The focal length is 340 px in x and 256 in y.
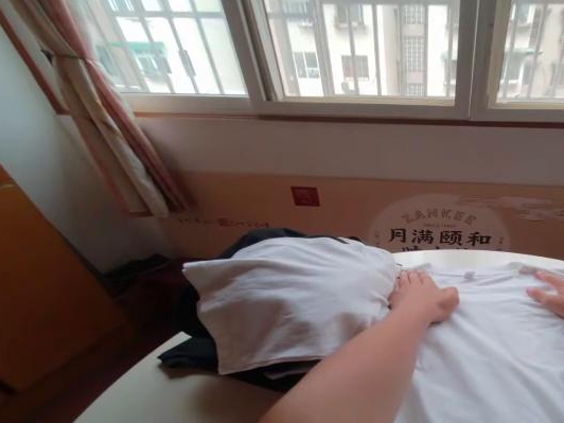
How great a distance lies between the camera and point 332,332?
327 mm

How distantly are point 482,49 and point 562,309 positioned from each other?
3.624 ft

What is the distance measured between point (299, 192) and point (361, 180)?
0.886 ft

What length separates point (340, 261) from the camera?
422 millimetres

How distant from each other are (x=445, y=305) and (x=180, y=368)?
32.5 cm

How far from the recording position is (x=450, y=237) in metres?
1.273

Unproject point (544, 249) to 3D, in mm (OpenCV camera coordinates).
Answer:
(993, 164, 1093)

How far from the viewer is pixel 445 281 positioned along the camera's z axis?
1.669 ft

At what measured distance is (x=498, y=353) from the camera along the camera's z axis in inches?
12.07

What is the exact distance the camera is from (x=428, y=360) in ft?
1.094

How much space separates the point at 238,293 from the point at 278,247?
3.57 inches

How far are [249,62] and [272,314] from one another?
4.232ft

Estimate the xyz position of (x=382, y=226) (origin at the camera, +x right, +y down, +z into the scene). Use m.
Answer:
(0.386, 0.068, 1.394)

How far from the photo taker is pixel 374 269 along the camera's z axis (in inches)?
17.29

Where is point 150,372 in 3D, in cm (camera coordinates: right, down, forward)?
(-14.3, 24.0, 43.6)

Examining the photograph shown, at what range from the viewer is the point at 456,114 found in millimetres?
1111

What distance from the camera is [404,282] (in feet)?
1.652
